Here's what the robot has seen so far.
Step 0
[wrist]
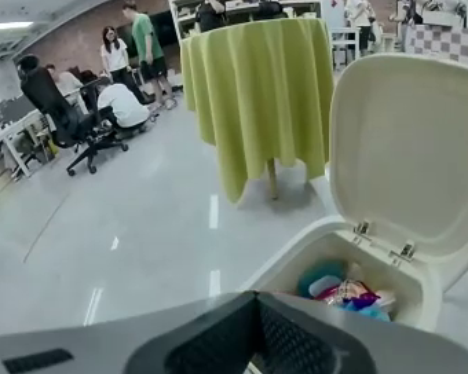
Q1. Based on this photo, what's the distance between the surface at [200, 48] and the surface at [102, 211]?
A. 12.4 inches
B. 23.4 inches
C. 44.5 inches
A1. C. 44.5 inches

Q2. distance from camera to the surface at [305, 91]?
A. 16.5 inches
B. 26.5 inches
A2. B. 26.5 inches

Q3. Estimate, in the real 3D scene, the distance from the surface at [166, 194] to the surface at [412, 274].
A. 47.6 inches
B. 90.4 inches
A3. A. 47.6 inches

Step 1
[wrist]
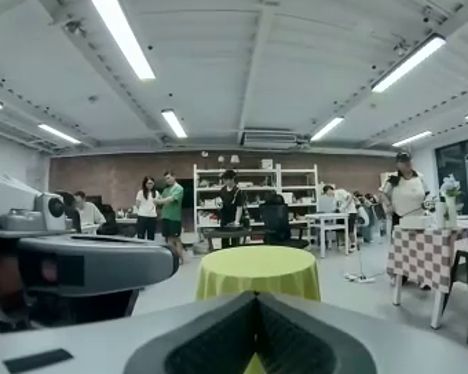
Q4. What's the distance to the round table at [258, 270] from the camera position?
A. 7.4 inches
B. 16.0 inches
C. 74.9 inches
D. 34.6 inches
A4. D. 34.6 inches

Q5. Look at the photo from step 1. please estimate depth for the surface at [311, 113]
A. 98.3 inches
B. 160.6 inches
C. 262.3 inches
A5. B. 160.6 inches

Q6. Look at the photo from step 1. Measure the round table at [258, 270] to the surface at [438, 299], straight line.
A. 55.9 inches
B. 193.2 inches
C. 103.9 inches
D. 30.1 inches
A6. A. 55.9 inches

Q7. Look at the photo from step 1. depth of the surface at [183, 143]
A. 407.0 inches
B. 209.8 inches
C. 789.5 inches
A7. B. 209.8 inches

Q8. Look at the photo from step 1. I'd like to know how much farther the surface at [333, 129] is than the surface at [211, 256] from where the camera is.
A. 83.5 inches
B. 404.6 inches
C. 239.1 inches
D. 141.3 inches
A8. D. 141.3 inches

